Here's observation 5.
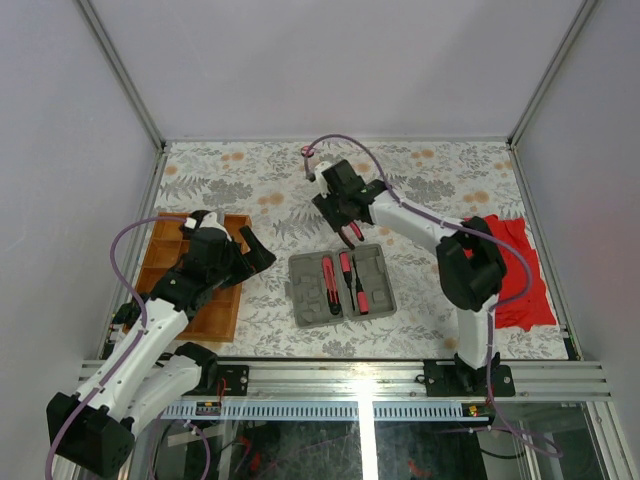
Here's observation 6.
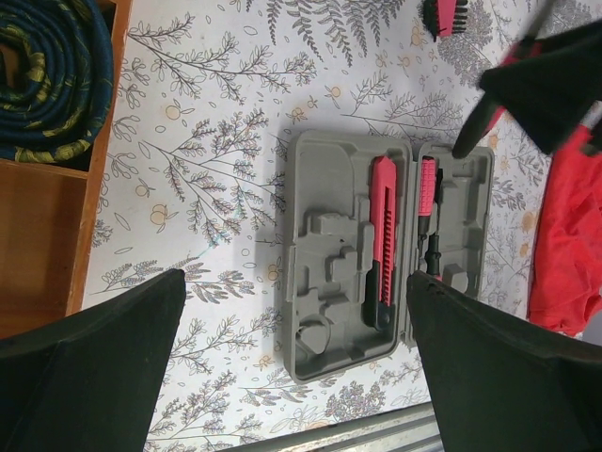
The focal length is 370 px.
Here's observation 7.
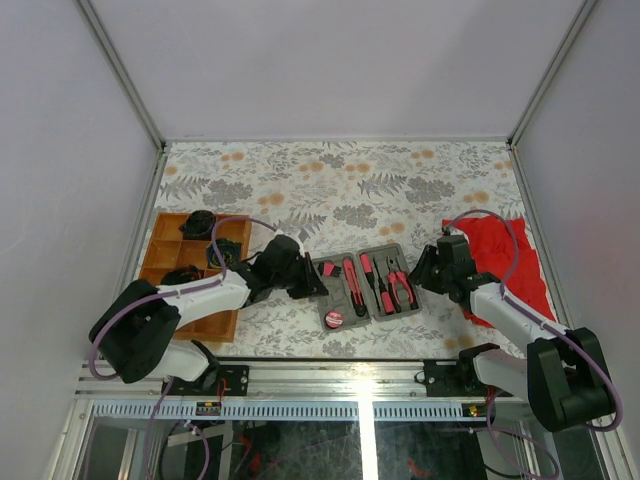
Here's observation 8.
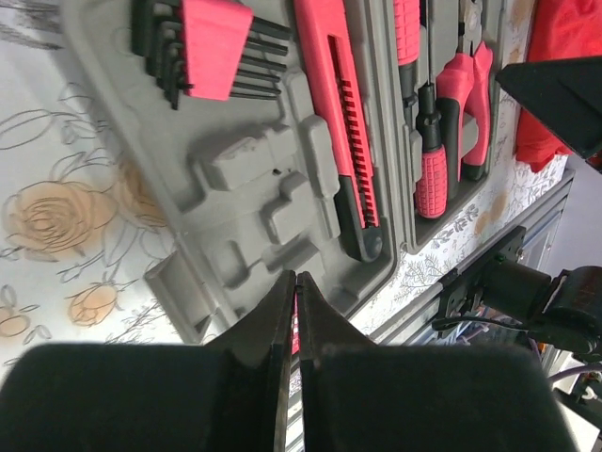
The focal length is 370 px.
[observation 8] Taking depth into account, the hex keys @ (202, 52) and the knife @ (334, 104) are 6.7 cm apart.
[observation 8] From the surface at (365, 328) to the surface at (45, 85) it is 26.3 cm.
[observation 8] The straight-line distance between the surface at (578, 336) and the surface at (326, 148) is 33.6 cm.
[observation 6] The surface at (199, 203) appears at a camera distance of 25.6 cm.
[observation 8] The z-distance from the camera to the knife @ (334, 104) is 16.9 cm.
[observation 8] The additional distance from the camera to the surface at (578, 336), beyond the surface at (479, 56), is 11.1 cm.
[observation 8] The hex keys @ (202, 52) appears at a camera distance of 12.3 cm.
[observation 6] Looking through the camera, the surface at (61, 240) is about 21.1 cm away.
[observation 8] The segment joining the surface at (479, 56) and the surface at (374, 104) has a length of 10.9 cm.
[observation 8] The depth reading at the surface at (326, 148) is 17.9 cm.
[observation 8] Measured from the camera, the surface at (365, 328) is 30.3 cm away.
